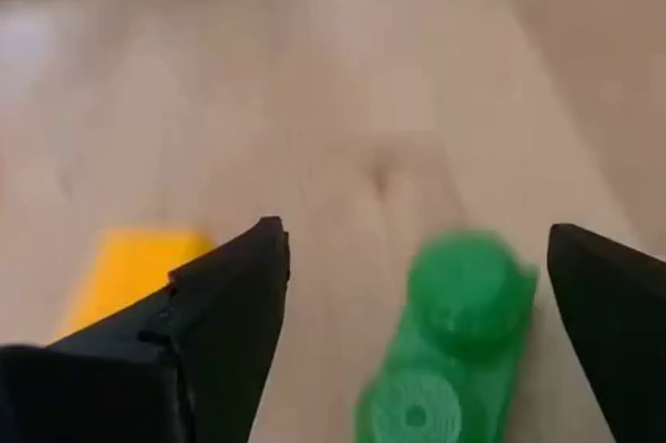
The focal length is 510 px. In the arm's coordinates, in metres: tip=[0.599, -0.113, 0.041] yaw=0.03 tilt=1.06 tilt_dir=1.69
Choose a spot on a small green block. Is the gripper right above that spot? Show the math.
Small green block: pixel (448, 343)
Going straight down, the gripper lands at: (425, 275)
Error right in the image ≈ 0.004 m
Error up in the image ≈ -0.014 m
Image right, in the arm's axes = (cos(yaw), sin(yaw)) = (cos(0.03), sin(0.03)) = (1.000, 0.030)
Image up, in the arm's axes = (-sin(yaw), cos(yaw)) = (-0.030, 1.000)
Move = error right × image right + error up × image up = 0.004 × (1.000, 0.030) + (-0.014) × (-0.030, 1.000) = (0.004, -0.014) m
New position = tip + move = (0.599, -0.113) + (0.004, -0.014) = (0.603, -0.127) m
Distance to move = √(0.004² + (-0.014)²) = 0.015 m
Lined up (within 0.02 m)? 0.015 < 0.02, so yes
